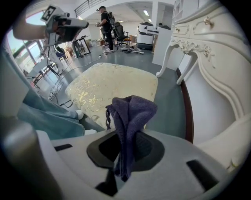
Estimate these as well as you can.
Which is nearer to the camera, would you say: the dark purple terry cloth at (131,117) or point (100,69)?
dark purple terry cloth at (131,117)

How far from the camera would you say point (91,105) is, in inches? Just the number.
6

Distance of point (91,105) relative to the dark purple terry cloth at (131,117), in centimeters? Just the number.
11

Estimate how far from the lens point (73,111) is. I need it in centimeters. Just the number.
50

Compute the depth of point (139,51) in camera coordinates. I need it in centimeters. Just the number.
152

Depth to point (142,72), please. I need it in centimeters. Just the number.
21

